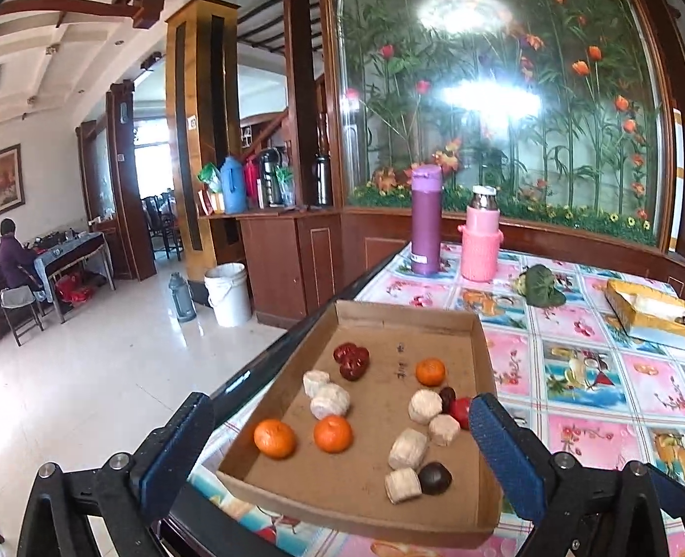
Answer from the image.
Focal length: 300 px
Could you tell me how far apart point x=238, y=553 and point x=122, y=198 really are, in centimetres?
Approx. 376cm.
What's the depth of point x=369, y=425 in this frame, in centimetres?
Approx. 26cm.
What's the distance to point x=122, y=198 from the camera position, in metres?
Approx. 2.74m.
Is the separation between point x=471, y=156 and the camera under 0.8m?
Nope.
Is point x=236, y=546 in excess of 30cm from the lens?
Nope.
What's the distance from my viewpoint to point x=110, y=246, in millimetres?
Approx. 3072mm.
